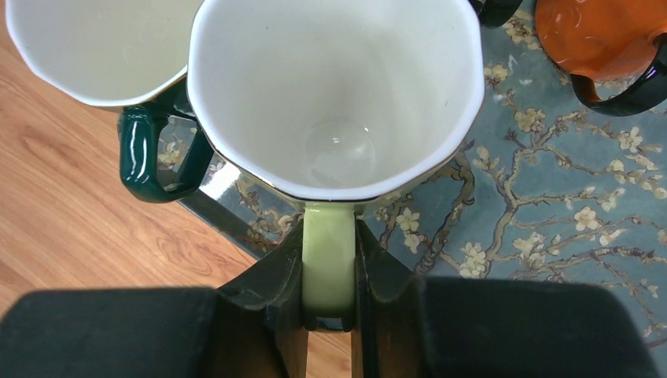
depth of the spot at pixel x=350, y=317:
101 mm
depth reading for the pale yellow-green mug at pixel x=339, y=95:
159 mm
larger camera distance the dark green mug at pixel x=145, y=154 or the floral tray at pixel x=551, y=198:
the floral tray
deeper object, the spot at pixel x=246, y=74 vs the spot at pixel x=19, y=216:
the spot at pixel x=19, y=216
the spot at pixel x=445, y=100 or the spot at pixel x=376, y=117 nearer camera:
the spot at pixel x=445, y=100
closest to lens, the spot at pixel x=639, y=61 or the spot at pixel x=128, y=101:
the spot at pixel x=128, y=101
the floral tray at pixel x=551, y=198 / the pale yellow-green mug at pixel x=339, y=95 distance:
159 mm
